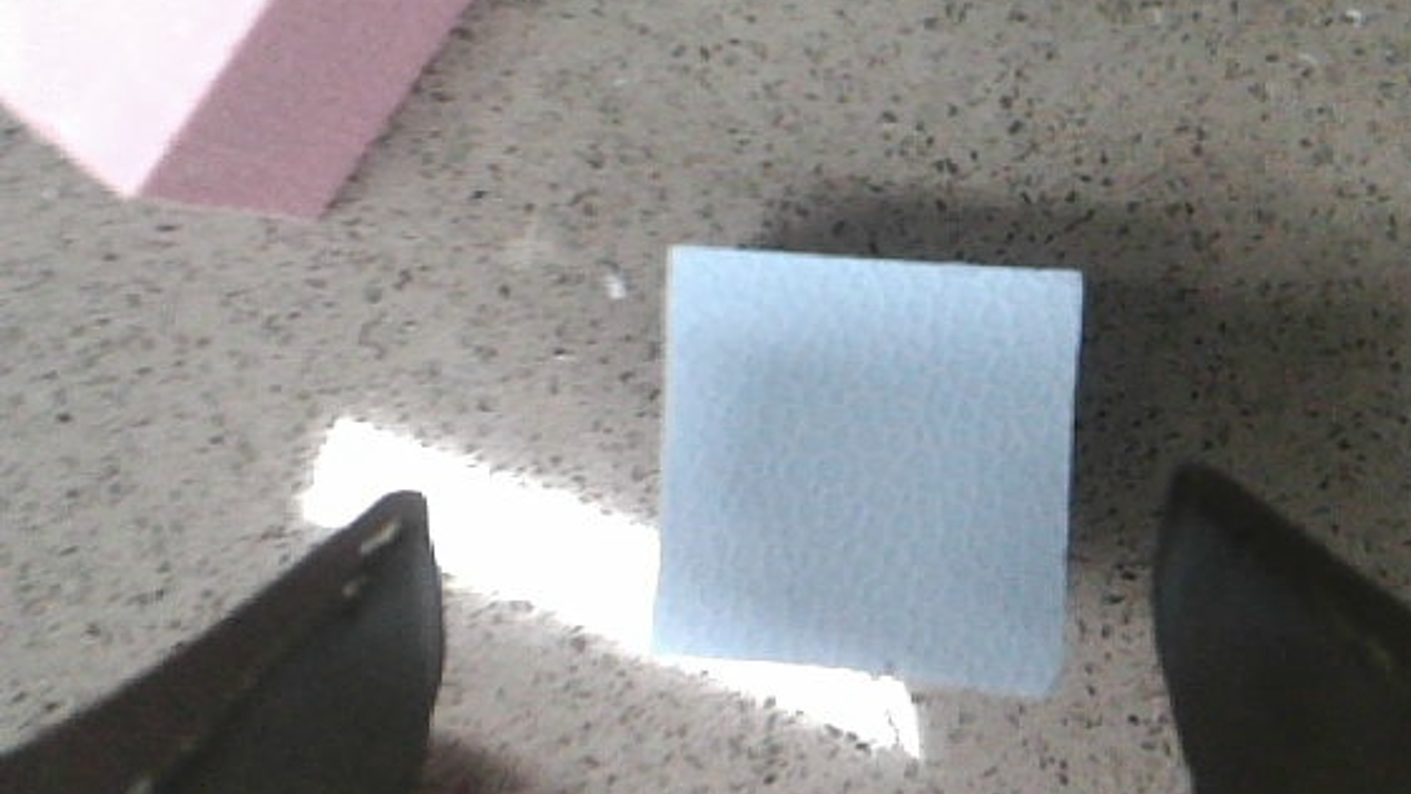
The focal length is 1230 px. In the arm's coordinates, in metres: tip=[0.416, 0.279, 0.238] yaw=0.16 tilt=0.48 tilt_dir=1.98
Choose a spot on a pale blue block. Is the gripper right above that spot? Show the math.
Pale blue block: pixel (867, 413)
Where the gripper would land: (873, 507)
Error right in the picture ≈ 0.000 m
Error up in the picture ≈ 0.012 m
Picture right, in the arm's axes = (cos(yaw), sin(yaw)) = (cos(0.16), sin(0.16)) = (0.987, 0.159)
Picture up, in the arm's axes = (-sin(yaw), cos(yaw)) = (-0.159, 0.987)
Move = error right × picture right + error up × picture up = 0.000 × (0.987, 0.159) + 0.012 × (-0.159, 0.987) = (-0.002, 0.012) m
New position = tip + move = (0.416, 0.279) + (-0.002, 0.012) = (0.414, 0.291) m
Length of the move = √((-0.002)² + 0.012²) = 0.012 m
Lined up (within 0.02 m)? 0.012 < 0.02, so yes
